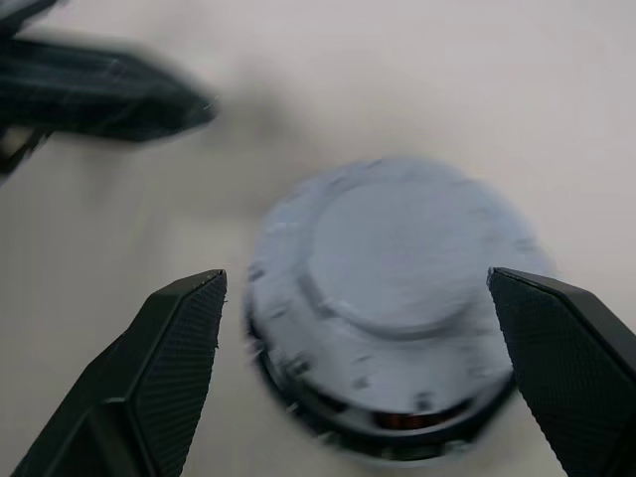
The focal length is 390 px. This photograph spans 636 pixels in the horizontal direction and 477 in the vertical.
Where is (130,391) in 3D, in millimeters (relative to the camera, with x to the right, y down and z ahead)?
(-27, 22, 56)

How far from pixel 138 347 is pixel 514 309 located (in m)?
0.077

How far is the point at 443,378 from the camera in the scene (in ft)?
0.310

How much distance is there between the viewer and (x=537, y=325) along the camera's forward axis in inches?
3.10

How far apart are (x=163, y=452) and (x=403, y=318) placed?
6.0 cm

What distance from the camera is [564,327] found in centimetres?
7.0

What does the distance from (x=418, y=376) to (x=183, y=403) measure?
2.16 inches

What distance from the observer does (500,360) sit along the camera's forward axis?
0.313 ft

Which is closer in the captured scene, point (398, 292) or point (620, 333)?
point (620, 333)

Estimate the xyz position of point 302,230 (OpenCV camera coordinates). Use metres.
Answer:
(-0.004, -0.003, 0.113)

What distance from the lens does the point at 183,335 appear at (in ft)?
0.233

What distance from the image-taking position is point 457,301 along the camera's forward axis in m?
0.099

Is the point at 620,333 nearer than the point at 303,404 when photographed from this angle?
Yes

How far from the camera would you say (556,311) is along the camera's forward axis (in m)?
0.072

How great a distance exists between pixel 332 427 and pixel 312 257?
0.044 m

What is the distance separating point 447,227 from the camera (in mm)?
109

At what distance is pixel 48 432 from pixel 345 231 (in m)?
0.079

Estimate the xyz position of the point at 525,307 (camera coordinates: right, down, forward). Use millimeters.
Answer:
(45, 15, 83)

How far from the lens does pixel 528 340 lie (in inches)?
3.25

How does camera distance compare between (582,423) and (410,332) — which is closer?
(582,423)

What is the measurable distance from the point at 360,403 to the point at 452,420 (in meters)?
0.023
